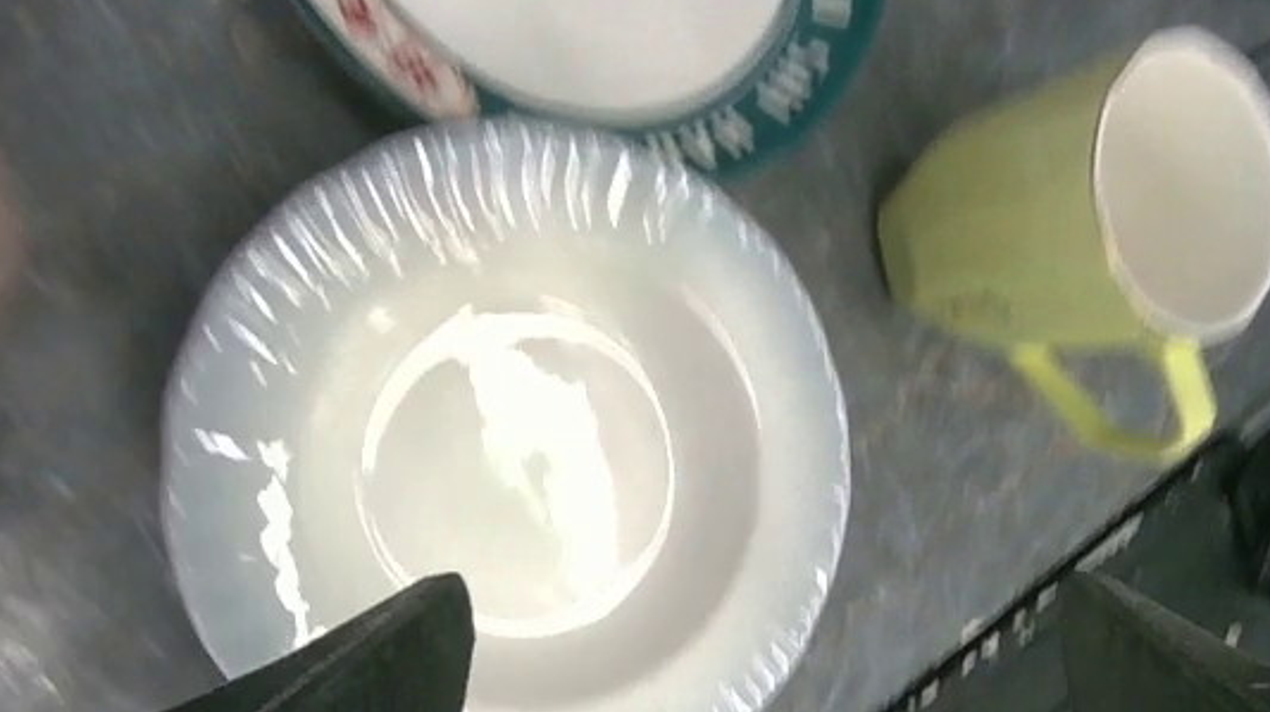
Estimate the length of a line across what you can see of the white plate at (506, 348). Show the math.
Real span ~ 18.4 cm
Edges: (224, 267), (802, 650)
Apparent span = sqrt((802 - 224)**2 + (650 - 267)**2) = 693 px
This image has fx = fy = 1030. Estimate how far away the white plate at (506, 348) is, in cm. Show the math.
Depth = focal length * real span / apparent span = 1030 * 18.4 / 693 = 27.3 cm
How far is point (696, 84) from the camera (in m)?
0.317
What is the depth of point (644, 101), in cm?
30.9
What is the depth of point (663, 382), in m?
0.309
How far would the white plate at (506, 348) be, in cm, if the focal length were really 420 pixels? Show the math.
Depth = focal length * real span / apparent span = 420 * 18.4 / 693 = 11.2 cm
